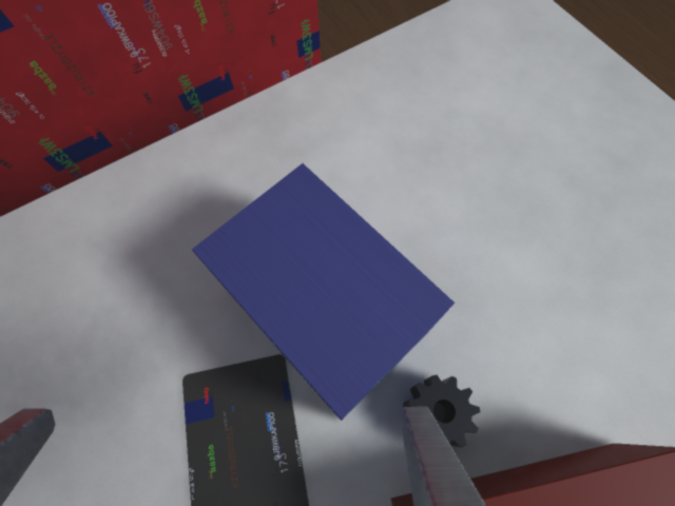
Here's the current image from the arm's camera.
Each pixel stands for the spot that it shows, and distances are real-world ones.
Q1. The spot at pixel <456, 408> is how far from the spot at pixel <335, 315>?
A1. roughly 74 mm

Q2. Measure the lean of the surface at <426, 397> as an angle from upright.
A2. roughly 90 degrees

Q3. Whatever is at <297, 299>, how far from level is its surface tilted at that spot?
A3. roughly 0 degrees

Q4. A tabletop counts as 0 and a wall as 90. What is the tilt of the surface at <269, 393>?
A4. roughly 0 degrees

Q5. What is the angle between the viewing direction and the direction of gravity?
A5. roughly 22 degrees

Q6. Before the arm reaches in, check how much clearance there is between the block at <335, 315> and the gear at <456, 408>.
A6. roughly 13 mm

